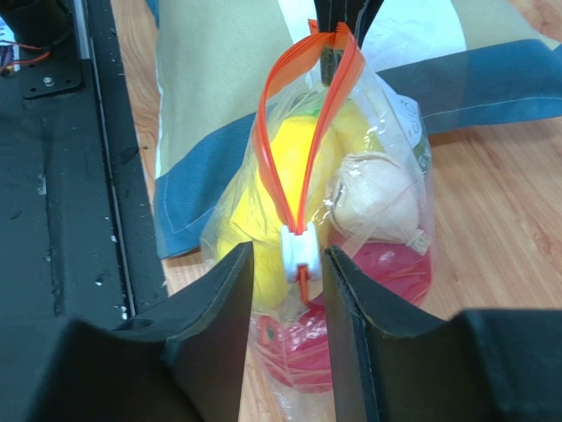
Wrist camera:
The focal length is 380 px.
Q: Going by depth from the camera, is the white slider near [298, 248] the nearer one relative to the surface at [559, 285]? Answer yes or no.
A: Yes.
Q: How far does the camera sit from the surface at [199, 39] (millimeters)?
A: About 323mm.
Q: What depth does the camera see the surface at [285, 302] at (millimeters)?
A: About 165mm.
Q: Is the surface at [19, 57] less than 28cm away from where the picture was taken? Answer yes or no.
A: No.
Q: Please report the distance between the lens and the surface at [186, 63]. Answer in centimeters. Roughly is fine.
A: About 34cm.
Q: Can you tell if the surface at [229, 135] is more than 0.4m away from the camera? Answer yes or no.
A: No.
